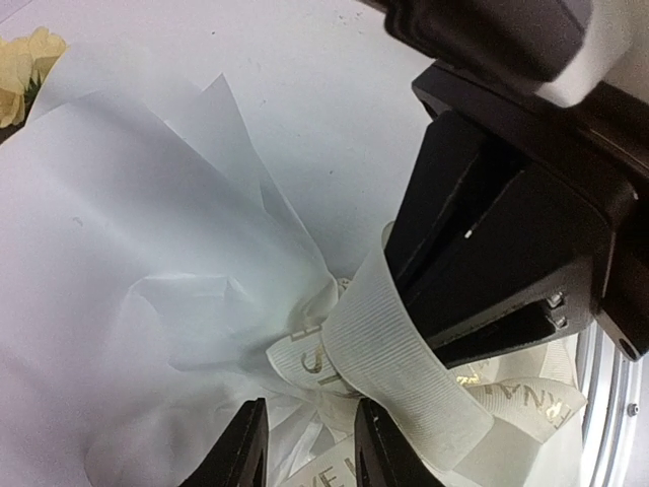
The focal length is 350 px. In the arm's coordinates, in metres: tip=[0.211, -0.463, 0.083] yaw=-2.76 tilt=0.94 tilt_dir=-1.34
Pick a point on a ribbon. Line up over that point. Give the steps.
Ribbon: at (407, 385)
Where the gripper would land: (293, 408)
Offset right in the picture ≈ 0.017 m
Offset up in the picture ≈ 0.006 m
Picture right, in the arm's axes = (cos(yaw), sin(yaw)) = (cos(-2.76), sin(-2.76)) = (-0.928, -0.372)
Picture up, in the arm's axes = (-sin(yaw), cos(yaw)) = (0.372, -0.928)
Move = offset right * picture right + offset up * picture up = 0.017 * (-0.928, -0.372) + 0.006 * (0.372, -0.928) = (-0.014, -0.012) m
New position = tip + move = (0.211, -0.463) + (-0.014, -0.012) = (0.197, -0.475) m
Distance to move = sqrt((-0.014)^2 + (-0.012)^2) = 0.018 m
Lined up already (within 0.02 m)? 0.018 < 0.02, so yes
